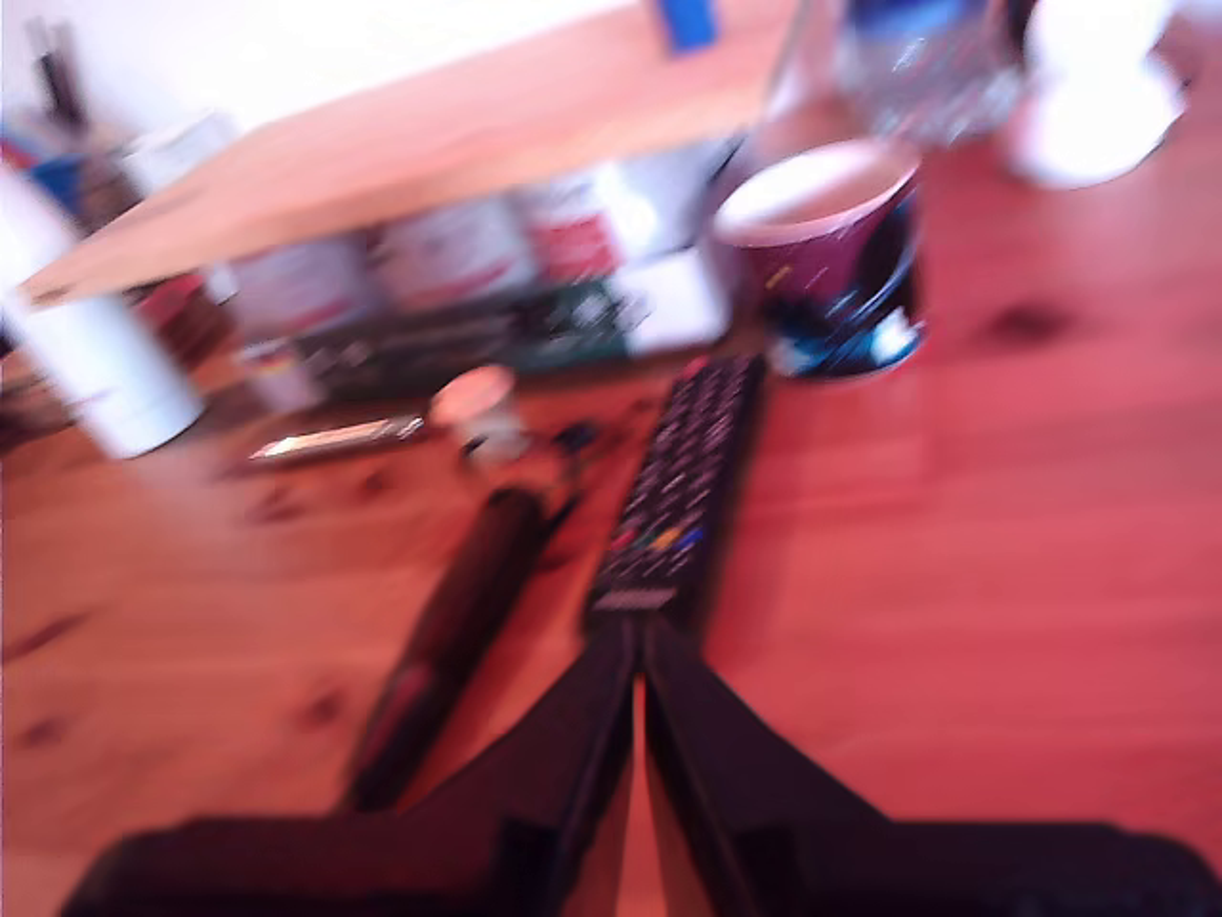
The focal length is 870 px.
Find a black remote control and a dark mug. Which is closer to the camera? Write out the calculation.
Black remote control: at (659, 553), depth ≈ 31.7 cm
Dark mug: at (821, 224), depth ≈ 35.4 cm
Compare the depths: 31.7 < 35.4
Answer: black remote control
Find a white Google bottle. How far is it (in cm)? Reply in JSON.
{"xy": [117, 381], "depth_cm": 60.0}
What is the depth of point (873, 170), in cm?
39.4
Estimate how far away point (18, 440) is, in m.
0.742
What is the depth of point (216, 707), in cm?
37.1
